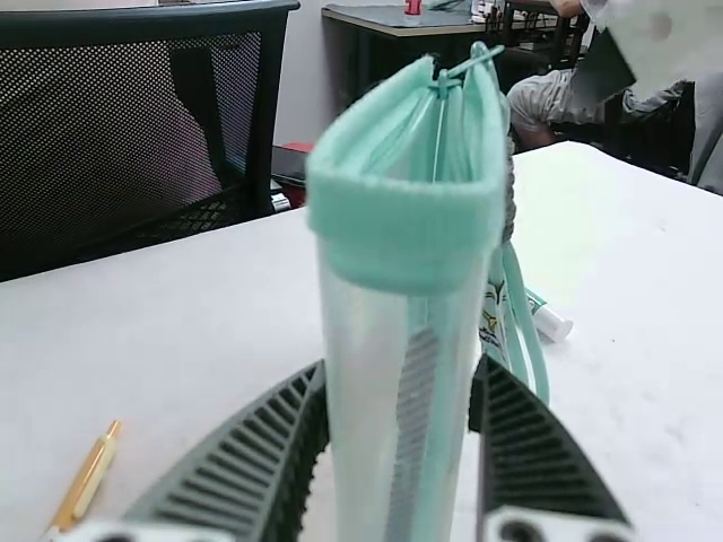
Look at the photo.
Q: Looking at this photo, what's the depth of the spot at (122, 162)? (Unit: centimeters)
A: 58.1 centimeters.
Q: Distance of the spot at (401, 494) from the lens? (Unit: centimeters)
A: 12.8 centimeters.
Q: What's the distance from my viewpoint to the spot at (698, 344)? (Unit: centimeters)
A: 36.2 centimeters.
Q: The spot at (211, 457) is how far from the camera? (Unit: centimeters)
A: 9.6 centimeters.
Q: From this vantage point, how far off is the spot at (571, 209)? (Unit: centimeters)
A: 53.7 centimeters.
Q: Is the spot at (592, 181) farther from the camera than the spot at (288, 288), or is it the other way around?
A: The spot at (592, 181).
